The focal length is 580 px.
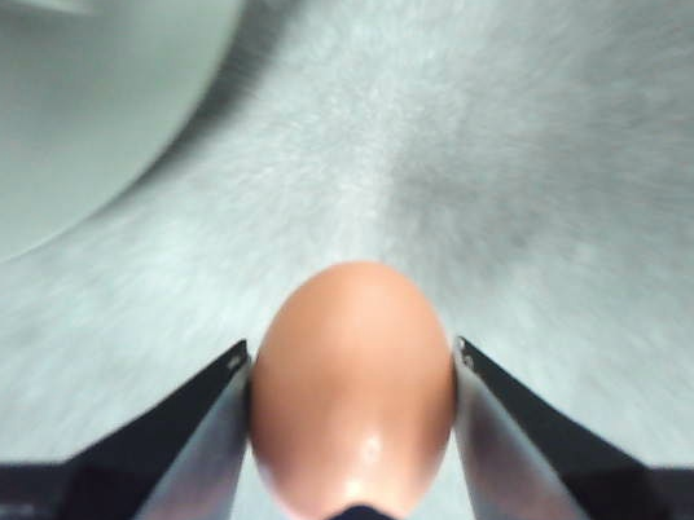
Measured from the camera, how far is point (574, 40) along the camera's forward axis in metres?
0.19

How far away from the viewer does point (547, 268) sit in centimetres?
19.9

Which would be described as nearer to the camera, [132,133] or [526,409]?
[526,409]

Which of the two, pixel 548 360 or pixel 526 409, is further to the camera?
pixel 548 360

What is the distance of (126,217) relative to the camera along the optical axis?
21.2 centimetres

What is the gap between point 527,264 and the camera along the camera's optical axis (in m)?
0.20

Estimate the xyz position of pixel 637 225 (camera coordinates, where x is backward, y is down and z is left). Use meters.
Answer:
(-0.194, -0.011, -0.097)

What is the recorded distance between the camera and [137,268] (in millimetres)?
214

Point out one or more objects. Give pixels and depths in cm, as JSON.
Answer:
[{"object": "egg", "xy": [352, 390], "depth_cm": 10.4}]

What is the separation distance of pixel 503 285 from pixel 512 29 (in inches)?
3.38

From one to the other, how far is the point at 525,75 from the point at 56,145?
152mm

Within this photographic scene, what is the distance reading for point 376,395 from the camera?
104 millimetres

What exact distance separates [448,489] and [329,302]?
12.7 centimetres

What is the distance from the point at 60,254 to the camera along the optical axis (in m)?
0.22

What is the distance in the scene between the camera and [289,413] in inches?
4.20

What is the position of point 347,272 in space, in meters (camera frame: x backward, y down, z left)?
(-0.123, 0.003, 0.000)

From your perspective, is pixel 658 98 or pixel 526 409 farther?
pixel 658 98

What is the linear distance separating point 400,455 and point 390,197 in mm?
113
